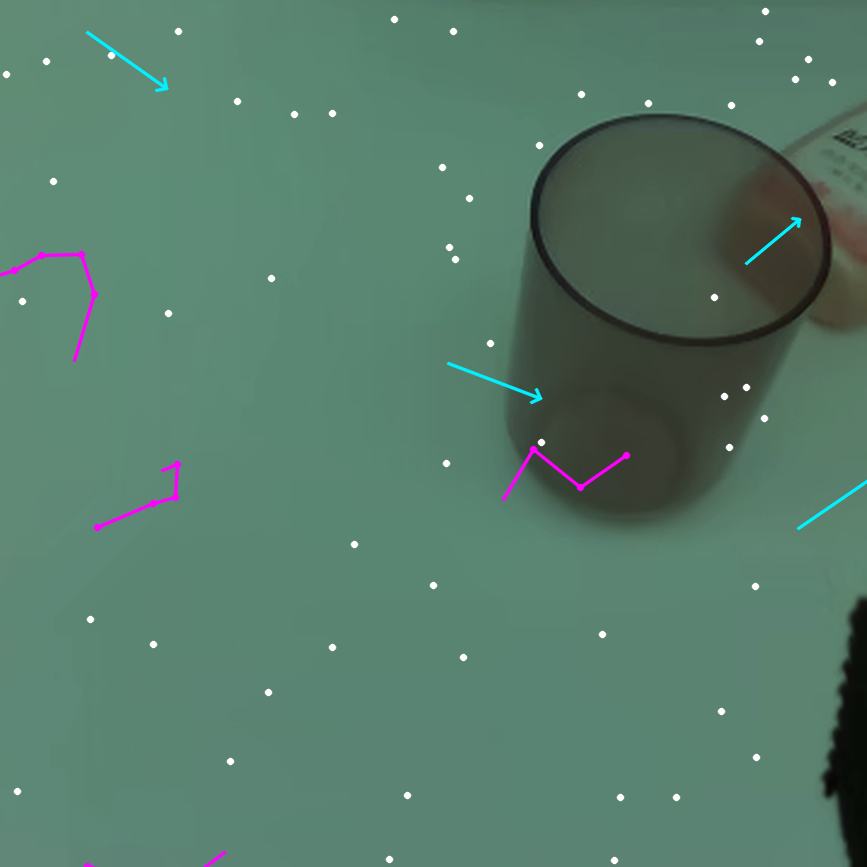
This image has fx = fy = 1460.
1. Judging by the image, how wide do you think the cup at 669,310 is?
~64 mm.
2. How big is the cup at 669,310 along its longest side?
~107 mm.
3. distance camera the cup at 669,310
~383 mm.
